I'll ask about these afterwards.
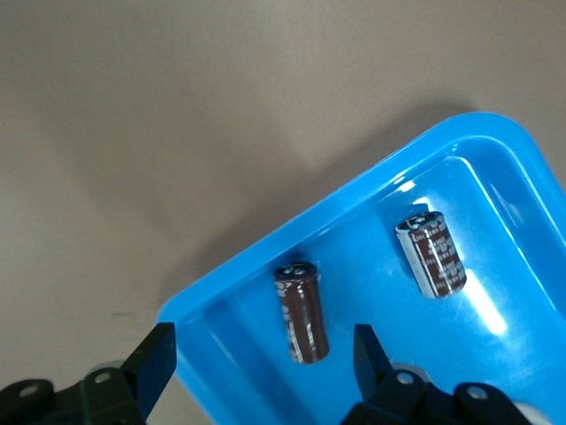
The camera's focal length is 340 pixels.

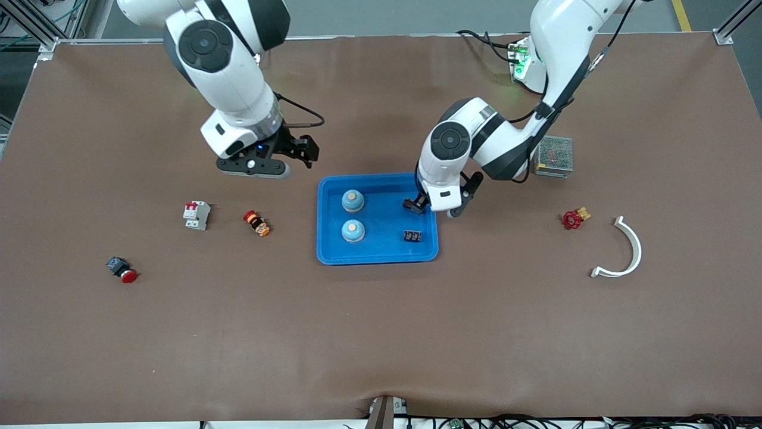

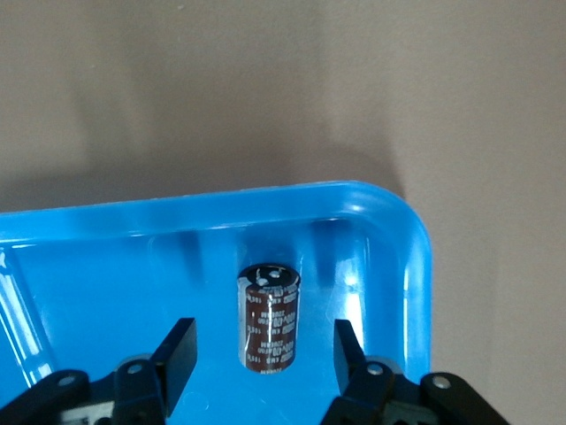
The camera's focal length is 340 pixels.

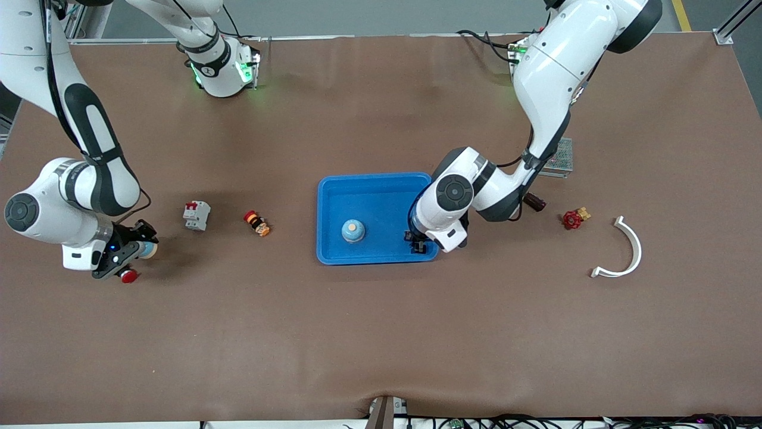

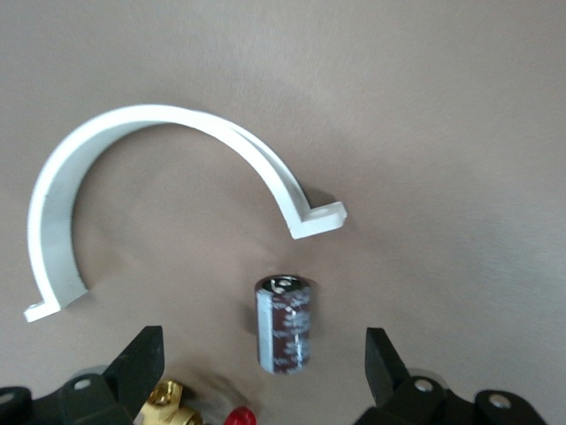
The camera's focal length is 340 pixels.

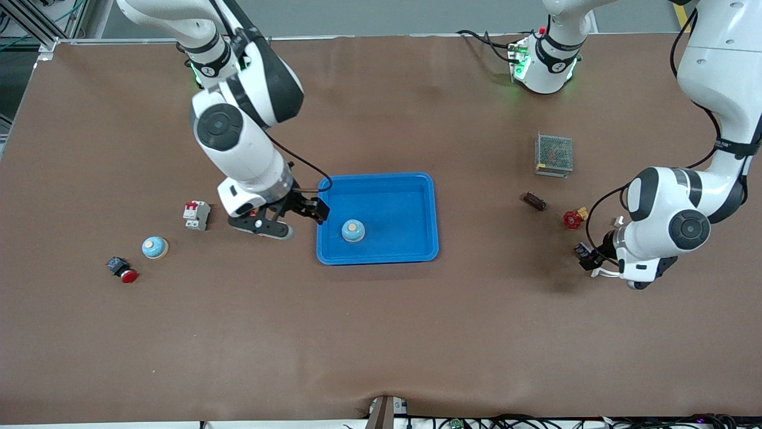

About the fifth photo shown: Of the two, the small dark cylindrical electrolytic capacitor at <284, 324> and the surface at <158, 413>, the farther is the surface at <158, 413>.
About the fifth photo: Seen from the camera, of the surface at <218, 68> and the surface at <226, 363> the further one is the surface at <226, 363>.
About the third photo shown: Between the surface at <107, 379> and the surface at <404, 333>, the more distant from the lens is the surface at <404, 333>.
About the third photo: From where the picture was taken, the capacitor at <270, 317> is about 15.6 cm away.
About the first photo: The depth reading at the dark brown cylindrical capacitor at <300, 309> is 21.7 cm.
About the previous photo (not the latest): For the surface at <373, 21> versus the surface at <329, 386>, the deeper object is the surface at <329, 386>.
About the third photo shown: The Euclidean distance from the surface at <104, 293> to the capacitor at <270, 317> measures 10.2 cm.
